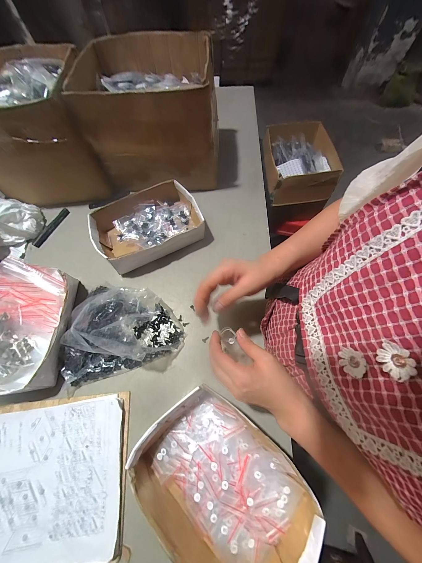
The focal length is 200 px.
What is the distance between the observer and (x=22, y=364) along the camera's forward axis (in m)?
0.39

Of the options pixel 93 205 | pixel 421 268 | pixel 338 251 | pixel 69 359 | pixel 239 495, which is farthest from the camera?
pixel 93 205

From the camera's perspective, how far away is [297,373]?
0.30 m

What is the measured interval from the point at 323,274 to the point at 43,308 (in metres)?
0.50

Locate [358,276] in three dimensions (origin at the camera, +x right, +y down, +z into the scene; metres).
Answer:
(0.135, -0.005, 0.187)

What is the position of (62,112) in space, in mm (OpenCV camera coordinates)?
(-314, -358, 432)

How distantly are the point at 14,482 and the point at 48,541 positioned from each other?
0.339 feet

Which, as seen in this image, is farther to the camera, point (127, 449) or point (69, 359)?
point (69, 359)

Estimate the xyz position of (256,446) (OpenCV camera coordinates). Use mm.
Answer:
(75, 271, 334)

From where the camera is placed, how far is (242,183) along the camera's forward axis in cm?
63.2

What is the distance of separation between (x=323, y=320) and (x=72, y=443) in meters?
0.45

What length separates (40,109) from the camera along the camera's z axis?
1.342ft

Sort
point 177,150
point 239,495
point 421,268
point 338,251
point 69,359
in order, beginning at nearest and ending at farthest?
point 421,268 < point 338,251 < point 239,495 < point 69,359 < point 177,150

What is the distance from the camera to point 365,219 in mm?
189

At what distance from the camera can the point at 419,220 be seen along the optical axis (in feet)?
0.51

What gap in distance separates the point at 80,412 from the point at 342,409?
0.42m

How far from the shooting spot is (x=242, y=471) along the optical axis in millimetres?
328

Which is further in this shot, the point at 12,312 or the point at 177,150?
the point at 177,150

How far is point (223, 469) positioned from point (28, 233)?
0.70 meters

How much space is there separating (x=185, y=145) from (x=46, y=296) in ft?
1.51

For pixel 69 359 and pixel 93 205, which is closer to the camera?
pixel 69 359

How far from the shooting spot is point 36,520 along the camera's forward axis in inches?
12.24

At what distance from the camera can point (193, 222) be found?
55.1 centimetres
